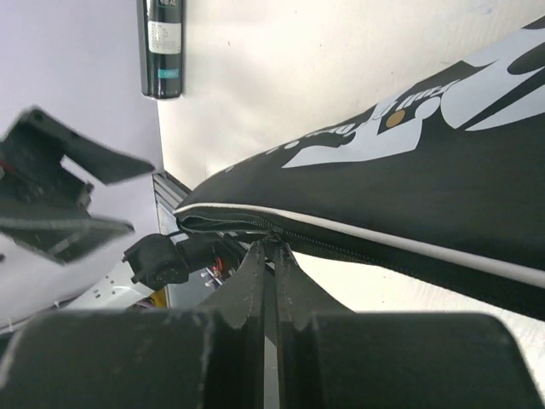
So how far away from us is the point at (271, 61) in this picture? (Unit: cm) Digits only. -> 38.7
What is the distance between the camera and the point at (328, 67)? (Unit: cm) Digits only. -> 32.4
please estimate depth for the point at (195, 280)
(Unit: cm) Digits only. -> 78.8
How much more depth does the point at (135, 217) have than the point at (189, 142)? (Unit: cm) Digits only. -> 23.4
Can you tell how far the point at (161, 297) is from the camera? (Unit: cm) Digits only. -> 100.8
